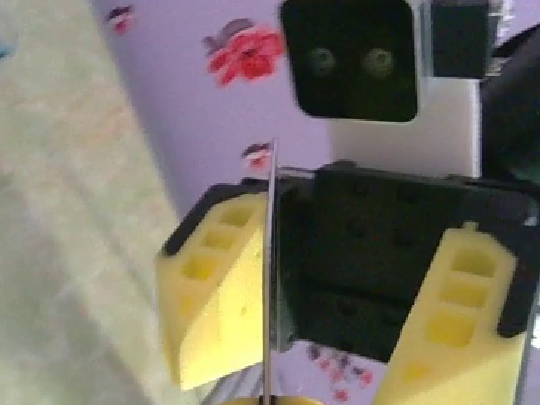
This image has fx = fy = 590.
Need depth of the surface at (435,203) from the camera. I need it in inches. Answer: 7.1 inches
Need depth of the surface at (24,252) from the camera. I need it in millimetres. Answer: 449 millimetres
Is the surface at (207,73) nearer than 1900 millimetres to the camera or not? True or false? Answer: True
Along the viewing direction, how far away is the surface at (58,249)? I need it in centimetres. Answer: 49.1 centimetres
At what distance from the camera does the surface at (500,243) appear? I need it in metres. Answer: 0.154 metres
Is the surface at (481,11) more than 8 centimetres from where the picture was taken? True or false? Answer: True
